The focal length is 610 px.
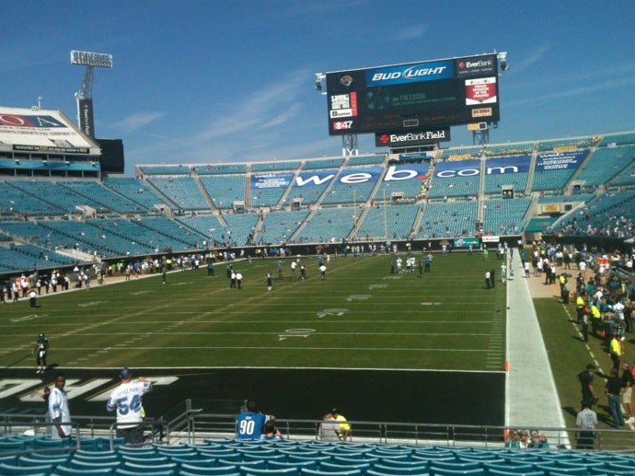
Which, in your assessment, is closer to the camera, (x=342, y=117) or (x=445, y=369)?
(x=445, y=369)

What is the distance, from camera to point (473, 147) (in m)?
79.0

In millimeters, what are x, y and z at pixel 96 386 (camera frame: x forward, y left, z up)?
(16655, 6078, -4069)

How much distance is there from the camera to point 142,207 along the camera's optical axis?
6974cm

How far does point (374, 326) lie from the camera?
23101 mm

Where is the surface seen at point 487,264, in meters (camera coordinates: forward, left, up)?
(43.03, -11.99, -1.88)

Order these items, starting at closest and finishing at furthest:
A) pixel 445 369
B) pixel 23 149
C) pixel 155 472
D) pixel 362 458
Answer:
pixel 155 472 < pixel 362 458 < pixel 445 369 < pixel 23 149

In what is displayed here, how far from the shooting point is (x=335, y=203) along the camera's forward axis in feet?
243

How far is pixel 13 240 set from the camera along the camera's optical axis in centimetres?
4931

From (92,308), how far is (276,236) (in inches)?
1482

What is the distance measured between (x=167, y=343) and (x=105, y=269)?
101 ft

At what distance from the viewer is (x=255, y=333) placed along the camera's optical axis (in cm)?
2278

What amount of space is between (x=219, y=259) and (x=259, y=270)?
14.6m

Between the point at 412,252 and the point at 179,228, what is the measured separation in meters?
25.8

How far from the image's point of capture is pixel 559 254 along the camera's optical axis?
4122 centimetres

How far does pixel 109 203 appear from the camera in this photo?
66153 mm

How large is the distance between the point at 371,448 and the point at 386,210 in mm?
62822

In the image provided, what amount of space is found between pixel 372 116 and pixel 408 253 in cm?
2009

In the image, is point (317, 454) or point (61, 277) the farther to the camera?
point (61, 277)

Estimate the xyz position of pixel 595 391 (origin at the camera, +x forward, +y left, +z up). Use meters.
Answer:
(14.27, -6.50, -3.59)

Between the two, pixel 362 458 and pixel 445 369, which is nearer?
pixel 362 458

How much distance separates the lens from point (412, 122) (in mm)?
68845

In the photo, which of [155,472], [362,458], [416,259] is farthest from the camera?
[416,259]
